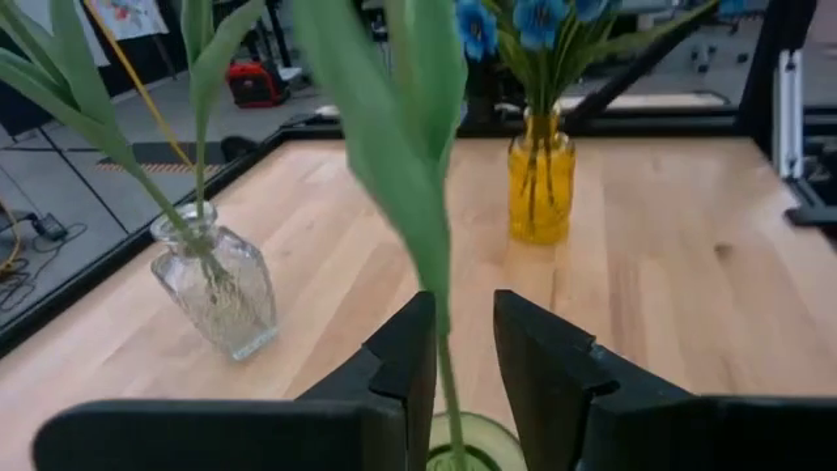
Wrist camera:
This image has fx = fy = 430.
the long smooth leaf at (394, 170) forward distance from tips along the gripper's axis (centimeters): 1
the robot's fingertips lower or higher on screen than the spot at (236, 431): higher
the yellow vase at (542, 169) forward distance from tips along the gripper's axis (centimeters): 29
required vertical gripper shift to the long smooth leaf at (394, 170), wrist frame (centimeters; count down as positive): -3
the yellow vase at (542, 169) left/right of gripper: right
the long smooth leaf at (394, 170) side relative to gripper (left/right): left
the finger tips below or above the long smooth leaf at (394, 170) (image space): below
